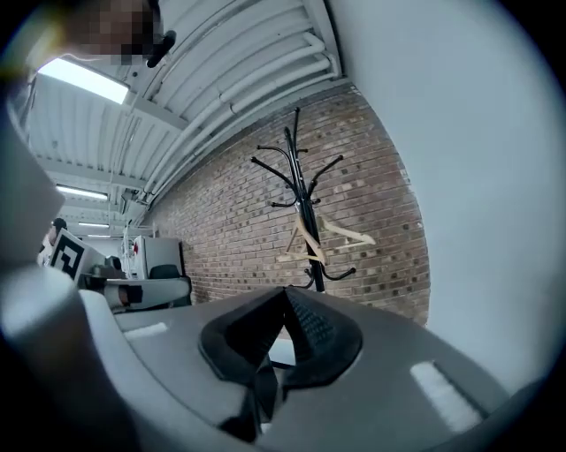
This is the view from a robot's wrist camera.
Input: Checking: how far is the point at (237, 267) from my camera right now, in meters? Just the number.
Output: 1.173
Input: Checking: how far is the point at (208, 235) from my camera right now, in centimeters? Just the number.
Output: 137.5
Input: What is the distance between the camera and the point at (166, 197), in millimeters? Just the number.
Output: 2043
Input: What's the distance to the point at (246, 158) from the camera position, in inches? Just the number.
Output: 47.7
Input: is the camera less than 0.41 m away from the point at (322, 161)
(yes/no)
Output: no
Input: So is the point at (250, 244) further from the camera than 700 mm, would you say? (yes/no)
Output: yes
